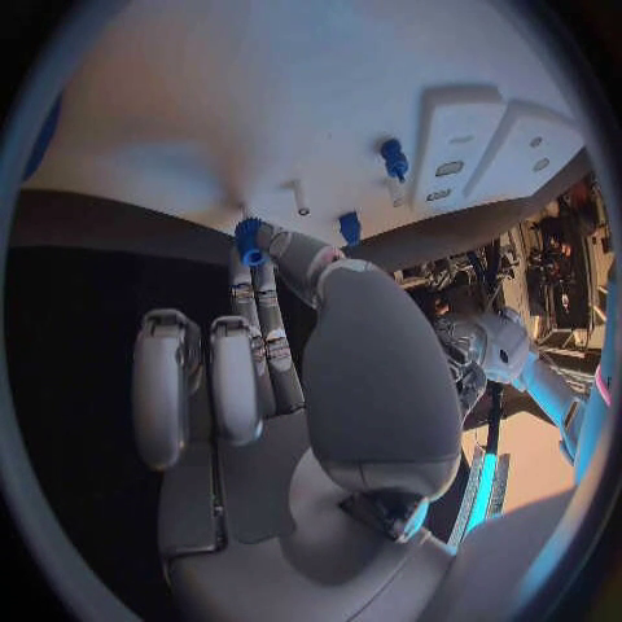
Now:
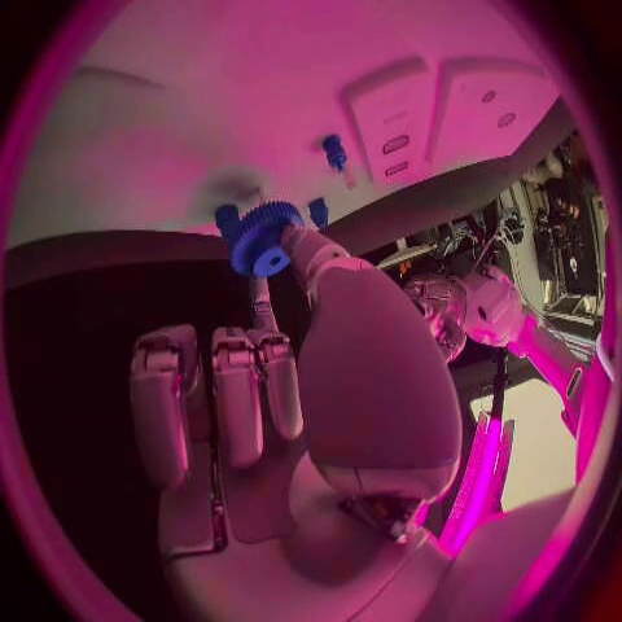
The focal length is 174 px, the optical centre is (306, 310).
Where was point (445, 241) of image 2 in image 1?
[441, 274]
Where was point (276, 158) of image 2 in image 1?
[330, 149]
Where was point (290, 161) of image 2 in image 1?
[344, 158]
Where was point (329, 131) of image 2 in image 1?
[397, 135]
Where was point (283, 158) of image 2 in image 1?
[337, 152]
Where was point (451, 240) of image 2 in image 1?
[448, 274]
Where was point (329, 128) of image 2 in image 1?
[398, 132]
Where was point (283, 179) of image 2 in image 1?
[327, 180]
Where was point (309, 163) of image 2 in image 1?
[360, 168]
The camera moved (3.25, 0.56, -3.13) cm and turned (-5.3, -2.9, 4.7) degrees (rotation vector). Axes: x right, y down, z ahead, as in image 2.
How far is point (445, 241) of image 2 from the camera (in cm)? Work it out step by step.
In image 1: (441, 274)
Lens distortion: too large to triangulate
Depth by eye ≈ 98.9 cm
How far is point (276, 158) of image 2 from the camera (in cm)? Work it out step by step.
In image 1: (330, 149)
Lens distortion: too large to triangulate
Depth by eye ≈ 10.6 cm
